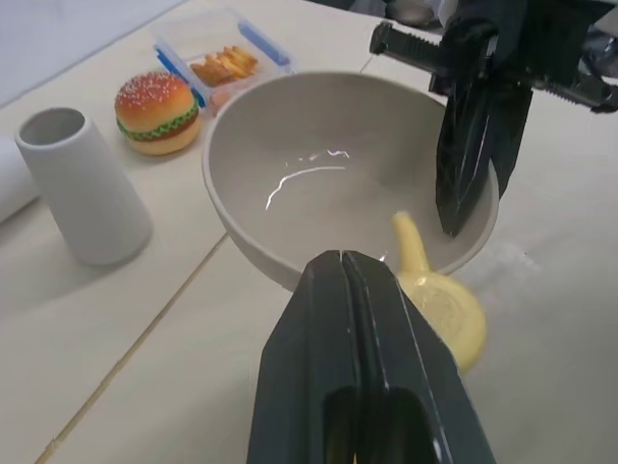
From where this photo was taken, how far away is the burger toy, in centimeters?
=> 39.6 centimeters
